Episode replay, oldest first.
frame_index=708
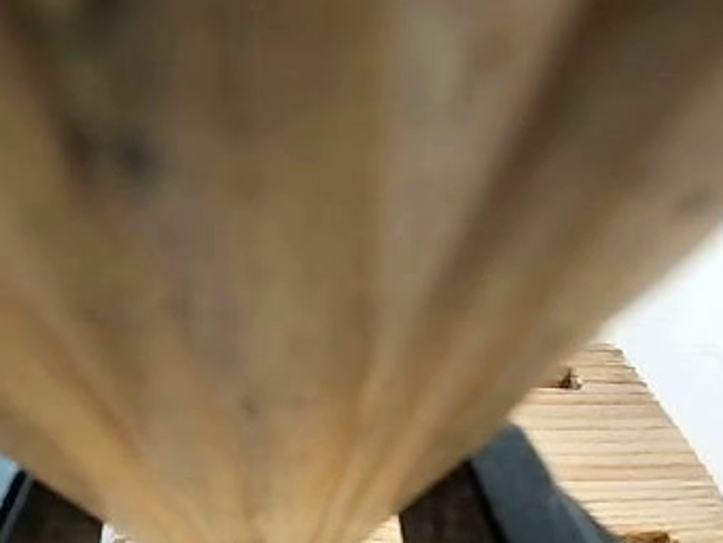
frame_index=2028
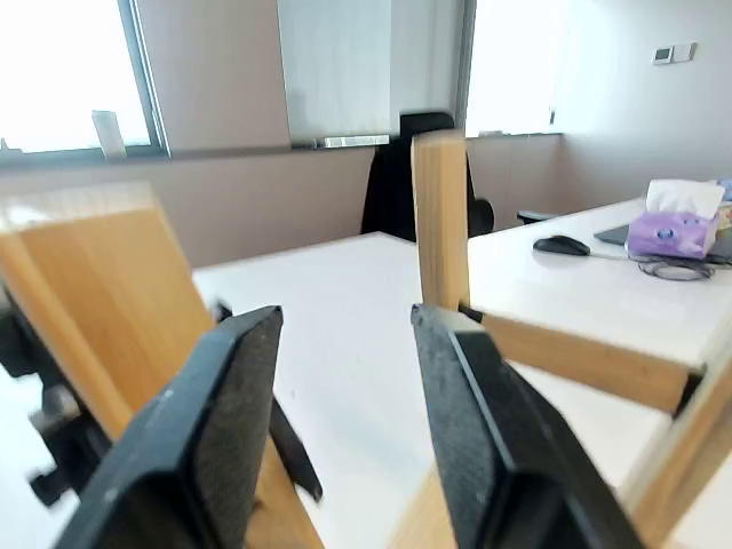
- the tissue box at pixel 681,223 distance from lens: 23.7 inches
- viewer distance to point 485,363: 2.6 inches
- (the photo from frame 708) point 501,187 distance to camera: 1.8 inches
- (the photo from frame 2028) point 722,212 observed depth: 25.4 inches
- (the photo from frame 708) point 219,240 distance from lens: 1.8 inches
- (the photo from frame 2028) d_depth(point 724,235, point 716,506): 17.2 inches
